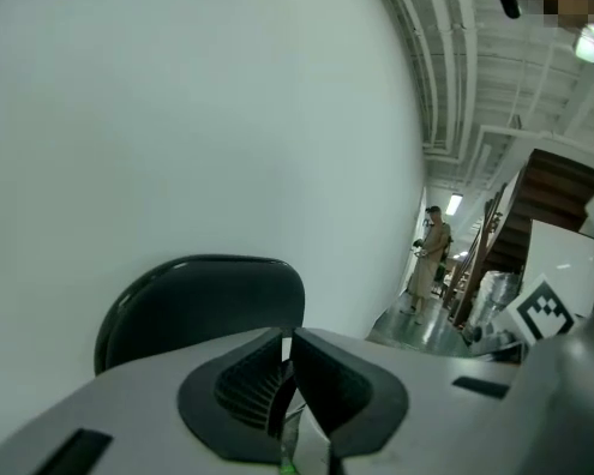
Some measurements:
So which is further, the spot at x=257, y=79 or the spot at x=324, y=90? The spot at x=324, y=90
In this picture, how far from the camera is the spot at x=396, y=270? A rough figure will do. 200 centimeters
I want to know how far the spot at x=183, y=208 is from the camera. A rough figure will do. 21 centimeters
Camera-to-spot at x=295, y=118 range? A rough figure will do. 32 centimeters
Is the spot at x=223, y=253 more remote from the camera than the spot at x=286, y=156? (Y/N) N
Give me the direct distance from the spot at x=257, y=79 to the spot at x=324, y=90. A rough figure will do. 21 centimeters
